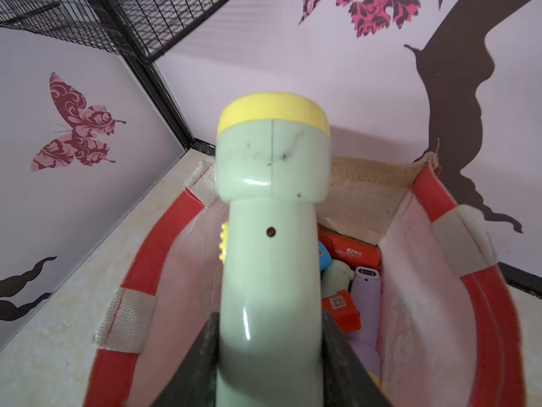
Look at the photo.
Operator: Could you estimate how far the pale green flashlight near (x=270, y=169) is from the camera?
Robot: It's about 7.7cm away.
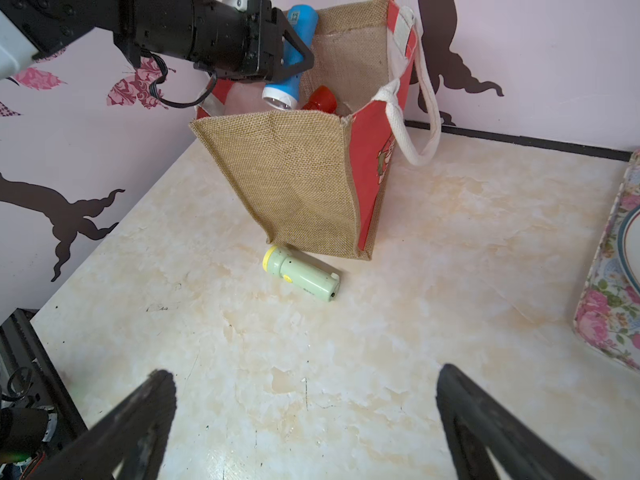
Operator: Could you estimate how far the green flashlight near (x=301, y=276) is from the camera?
Robot: It's about 40.1cm away.
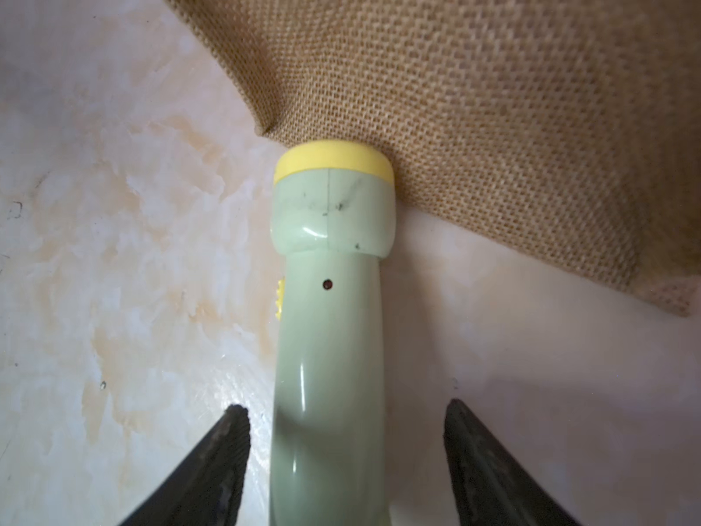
Operator: Could you estimate how far the tote bag near (x=504, y=115) is from the camera?
Robot: It's about 8.3cm away.
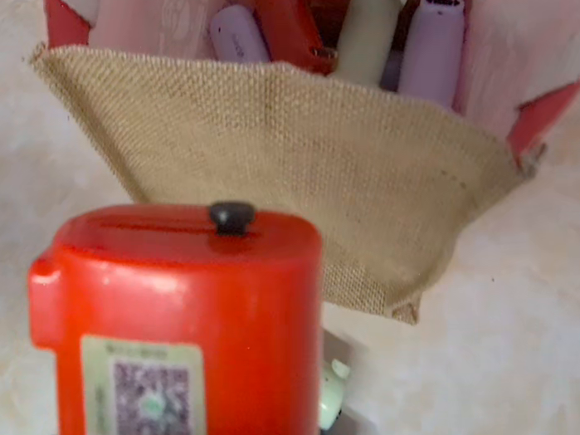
Operator: Could you estimate how far the point at (x=395, y=107) is from the camera?
Robot: It's about 19.9cm away.
